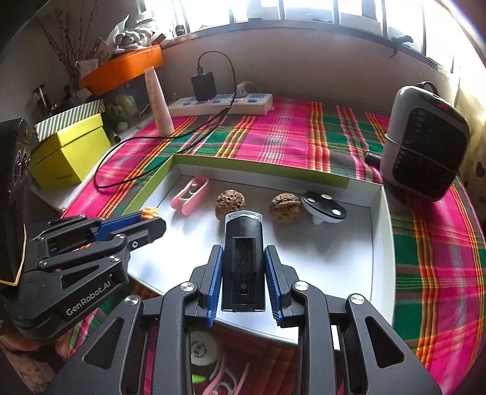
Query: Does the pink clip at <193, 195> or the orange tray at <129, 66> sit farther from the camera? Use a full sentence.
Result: Ranking the pink clip at <193, 195> and the orange tray at <129, 66> by depth, the farther comes out as the orange tray.
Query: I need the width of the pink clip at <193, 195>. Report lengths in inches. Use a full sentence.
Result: The pink clip at <193, 195> is roughly 1.0 inches across.
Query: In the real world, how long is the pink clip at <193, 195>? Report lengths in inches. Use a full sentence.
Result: In the real world, the longest dimension of the pink clip at <193, 195> is about 1.9 inches.
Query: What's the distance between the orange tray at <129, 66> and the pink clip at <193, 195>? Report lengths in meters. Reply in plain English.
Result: Straight-line distance, the orange tray at <129, 66> to the pink clip at <193, 195>: 0.422 meters.
